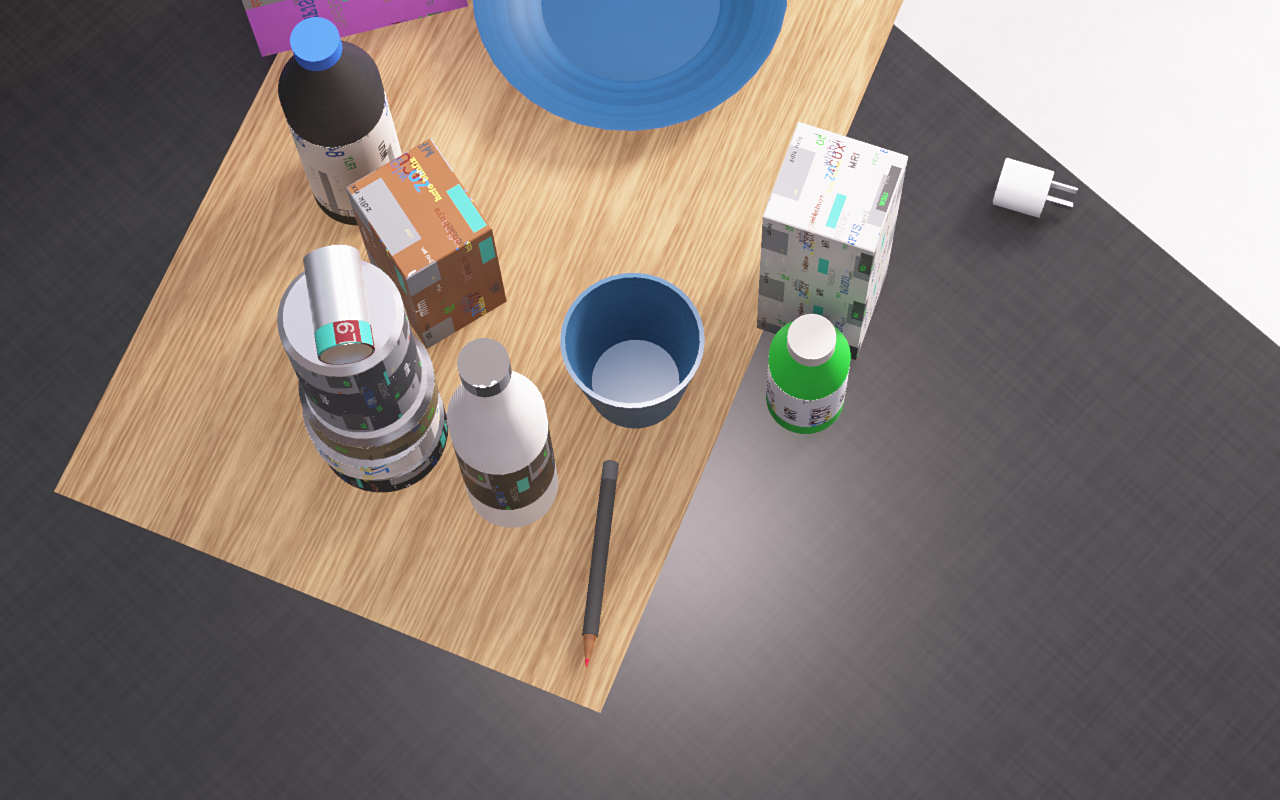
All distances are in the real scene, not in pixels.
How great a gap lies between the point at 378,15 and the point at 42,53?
0.785 feet

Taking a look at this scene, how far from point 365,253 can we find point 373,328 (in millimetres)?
258

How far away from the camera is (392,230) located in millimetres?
1572

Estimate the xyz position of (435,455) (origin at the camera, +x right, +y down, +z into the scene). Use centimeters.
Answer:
(-13.3, 3.6, 163.4)

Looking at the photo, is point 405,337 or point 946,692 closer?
point 405,337

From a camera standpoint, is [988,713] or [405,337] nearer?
[405,337]

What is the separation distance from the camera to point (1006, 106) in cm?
269.9

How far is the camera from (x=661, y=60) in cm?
174.1

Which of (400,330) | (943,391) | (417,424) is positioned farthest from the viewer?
(943,391)

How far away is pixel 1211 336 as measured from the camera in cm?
166.9

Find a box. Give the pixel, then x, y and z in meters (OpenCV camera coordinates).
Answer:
(828, 232), at (0.112, -0.100, 1.497)

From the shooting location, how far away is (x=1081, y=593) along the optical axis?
1613mm

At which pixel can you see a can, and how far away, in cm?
[362,382], 146.5 cm

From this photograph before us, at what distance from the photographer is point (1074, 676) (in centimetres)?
159.5

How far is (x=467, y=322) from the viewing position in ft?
5.510

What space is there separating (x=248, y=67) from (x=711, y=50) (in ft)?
1.060

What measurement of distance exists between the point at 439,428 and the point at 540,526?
9.2 centimetres

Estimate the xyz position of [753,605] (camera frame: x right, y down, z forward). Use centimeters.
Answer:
(7.3, 13.2, 161.6)

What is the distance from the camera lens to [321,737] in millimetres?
1594
